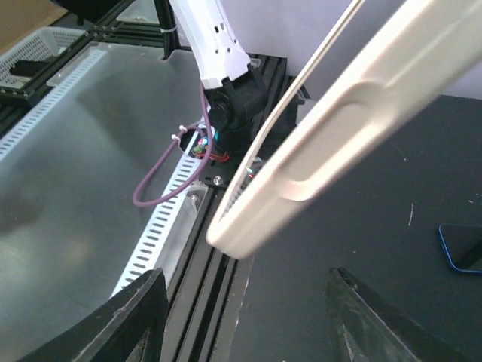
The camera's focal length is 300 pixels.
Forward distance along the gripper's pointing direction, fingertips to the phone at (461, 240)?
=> 26.9 centimeters ahead.
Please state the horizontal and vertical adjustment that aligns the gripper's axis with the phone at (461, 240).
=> Move 30.8 centimeters to the right and 18.4 centimeters down.
